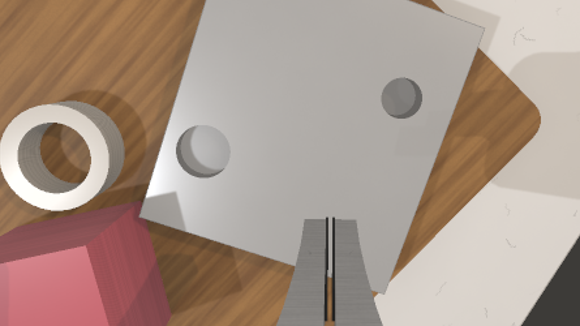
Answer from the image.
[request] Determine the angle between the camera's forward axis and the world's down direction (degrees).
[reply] 12°
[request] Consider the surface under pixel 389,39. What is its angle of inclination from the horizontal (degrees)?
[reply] 0°
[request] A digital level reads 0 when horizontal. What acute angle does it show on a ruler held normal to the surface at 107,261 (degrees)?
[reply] 0°
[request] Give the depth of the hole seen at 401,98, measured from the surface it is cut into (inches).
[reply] 0.6 inches
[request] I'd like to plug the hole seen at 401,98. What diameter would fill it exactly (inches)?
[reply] 0.7 inches
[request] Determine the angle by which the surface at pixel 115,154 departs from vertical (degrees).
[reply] 0°
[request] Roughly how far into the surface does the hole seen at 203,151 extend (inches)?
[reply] 0.3 inches
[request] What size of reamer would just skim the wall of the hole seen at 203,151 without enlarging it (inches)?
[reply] 0.9 inches
